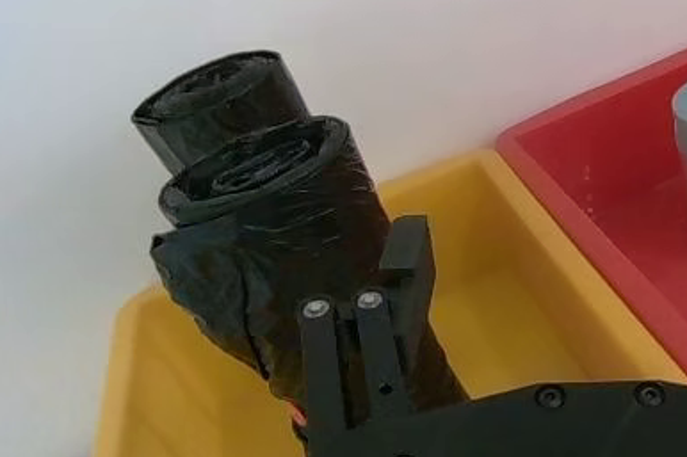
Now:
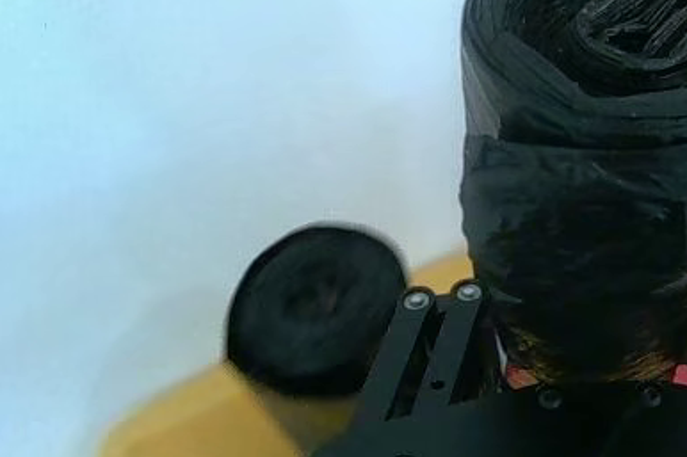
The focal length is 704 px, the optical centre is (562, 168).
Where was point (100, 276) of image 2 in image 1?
[113, 142]
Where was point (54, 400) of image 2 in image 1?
[94, 261]
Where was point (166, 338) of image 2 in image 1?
hidden
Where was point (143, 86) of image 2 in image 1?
out of view
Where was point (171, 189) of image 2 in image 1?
[157, 66]
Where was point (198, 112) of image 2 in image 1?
out of view
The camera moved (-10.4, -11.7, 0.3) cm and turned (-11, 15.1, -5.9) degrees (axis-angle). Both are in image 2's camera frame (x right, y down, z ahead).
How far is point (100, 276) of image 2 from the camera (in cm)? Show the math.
In image 1: (113, 142)
Lens distortion: small
Without the rotation = (113, 142) rotated by (11, -15.1, 5.9) degrees = (-221, -94)
Disparity in y = -94 − 276 = -370 px
Pixels from centre = -94 − 168 = -262 px
Depth = (focal length × move down − pixels from centre × move ahead) / disparity = (704 × (-11.7) − (-262) × 0.3) / (-370) = (-8236.8 − (-78.6)) / (-370) = -8158.2 / (-370) = 22.0 cm
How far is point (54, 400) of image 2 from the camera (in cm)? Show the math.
In image 1: (94, 261)
Lens distortion: too large to triangulate
Depth ≈ 23.8 cm
